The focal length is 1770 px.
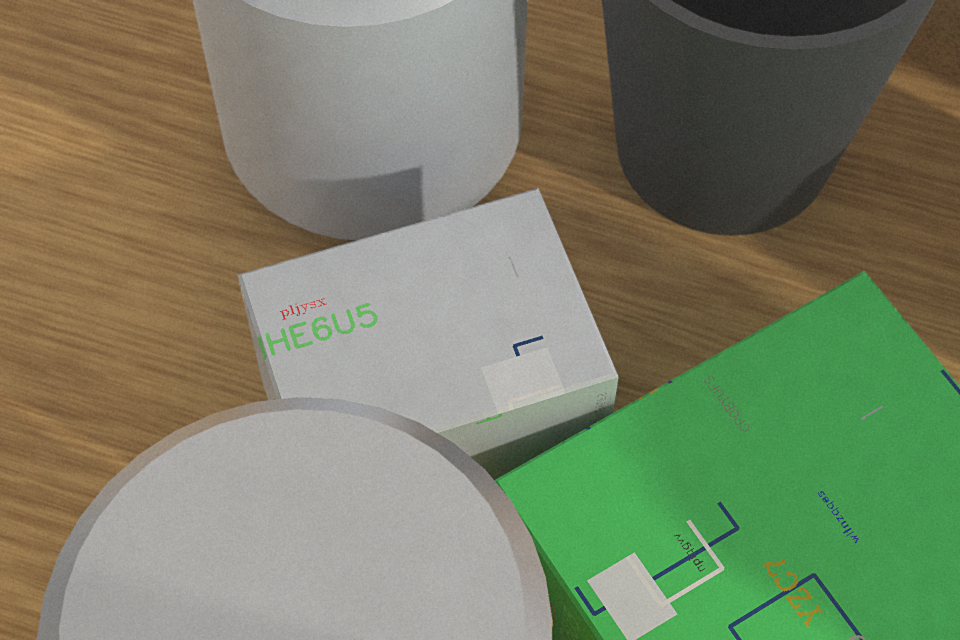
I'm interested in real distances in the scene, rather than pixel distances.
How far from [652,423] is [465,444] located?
3.7cm

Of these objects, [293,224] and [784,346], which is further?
[293,224]

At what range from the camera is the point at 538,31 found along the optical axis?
0.44 meters

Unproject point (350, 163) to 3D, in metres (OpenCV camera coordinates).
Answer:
(-0.027, -0.033, 0.374)

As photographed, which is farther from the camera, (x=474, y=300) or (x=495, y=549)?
(x=474, y=300)

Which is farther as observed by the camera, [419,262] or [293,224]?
[293,224]

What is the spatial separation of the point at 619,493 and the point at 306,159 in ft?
0.33

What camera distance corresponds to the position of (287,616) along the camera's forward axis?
0.823 ft

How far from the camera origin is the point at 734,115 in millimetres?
356

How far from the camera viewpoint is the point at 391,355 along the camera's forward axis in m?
0.34

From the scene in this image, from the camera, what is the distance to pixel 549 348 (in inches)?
13.42

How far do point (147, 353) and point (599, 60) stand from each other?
0.432 ft

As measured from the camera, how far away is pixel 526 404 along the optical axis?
1.102ft

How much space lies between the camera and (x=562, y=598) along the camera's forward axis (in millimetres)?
334

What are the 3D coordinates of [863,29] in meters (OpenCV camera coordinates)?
(0.072, -0.055, 0.332)

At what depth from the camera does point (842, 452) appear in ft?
1.12

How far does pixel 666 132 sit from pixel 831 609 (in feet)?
0.35
